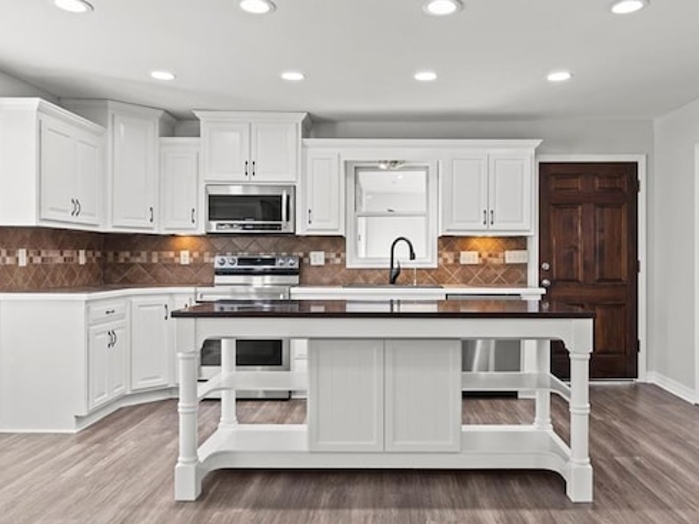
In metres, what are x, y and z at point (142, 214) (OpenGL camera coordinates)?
(-1.78, 0.41, -5.06)

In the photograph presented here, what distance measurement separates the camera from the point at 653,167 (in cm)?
522

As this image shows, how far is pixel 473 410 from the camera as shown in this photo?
14.5ft

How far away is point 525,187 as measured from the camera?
5.02m

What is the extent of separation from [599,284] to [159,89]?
166 inches

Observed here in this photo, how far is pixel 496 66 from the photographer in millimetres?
3770

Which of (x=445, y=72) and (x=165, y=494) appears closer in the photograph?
(x=165, y=494)

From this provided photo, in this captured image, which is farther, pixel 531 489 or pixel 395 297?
pixel 395 297

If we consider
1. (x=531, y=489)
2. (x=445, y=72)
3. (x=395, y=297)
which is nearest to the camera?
(x=531, y=489)

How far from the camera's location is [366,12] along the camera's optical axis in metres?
2.97

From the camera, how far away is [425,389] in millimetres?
2940

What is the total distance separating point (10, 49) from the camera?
373 centimetres

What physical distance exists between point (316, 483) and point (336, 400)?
18.1 inches

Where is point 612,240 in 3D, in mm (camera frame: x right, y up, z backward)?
(2505, 204, -5248)

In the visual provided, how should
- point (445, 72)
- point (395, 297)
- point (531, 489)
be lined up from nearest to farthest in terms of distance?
point (531, 489) < point (445, 72) < point (395, 297)

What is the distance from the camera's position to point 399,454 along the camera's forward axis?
296 centimetres

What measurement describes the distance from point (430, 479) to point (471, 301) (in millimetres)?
1022

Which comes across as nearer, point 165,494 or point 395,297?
point 165,494

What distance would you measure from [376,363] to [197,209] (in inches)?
112

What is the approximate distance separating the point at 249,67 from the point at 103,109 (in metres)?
1.65

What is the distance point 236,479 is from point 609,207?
4.12m

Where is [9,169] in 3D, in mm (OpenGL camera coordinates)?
(-2284, 627, -4014)

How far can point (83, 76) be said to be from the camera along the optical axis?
4.23m
